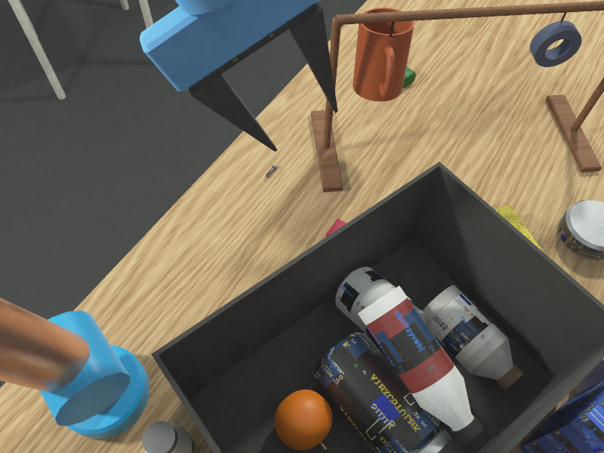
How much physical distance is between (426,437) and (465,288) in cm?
23.3

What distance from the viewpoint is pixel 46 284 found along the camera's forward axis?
5.029 ft

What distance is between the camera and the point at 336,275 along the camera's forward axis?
25.74 inches

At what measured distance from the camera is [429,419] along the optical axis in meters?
0.554

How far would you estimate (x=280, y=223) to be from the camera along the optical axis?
0.768 meters

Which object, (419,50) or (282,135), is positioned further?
(419,50)

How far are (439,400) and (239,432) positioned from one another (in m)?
0.235

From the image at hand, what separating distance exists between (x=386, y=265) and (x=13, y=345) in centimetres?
47.1

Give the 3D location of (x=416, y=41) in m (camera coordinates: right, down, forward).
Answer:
(0.214, -0.345, 0.985)

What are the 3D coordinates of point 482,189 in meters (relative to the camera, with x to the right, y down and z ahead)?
(0.276, -0.057, 0.807)

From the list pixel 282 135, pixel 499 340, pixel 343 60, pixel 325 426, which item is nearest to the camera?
pixel 325 426

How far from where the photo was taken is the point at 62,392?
1.620 feet

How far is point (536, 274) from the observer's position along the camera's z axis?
1.883 feet

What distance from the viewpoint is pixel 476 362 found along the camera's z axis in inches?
24.09

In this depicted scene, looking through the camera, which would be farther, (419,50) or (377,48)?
(419,50)

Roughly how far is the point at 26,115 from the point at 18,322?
1.717m

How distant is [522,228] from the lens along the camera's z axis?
732 millimetres

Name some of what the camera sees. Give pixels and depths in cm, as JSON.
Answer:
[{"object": "bottle", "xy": [471, 337], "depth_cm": 61.6}, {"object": "mug", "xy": [381, 57], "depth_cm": 68.5}]
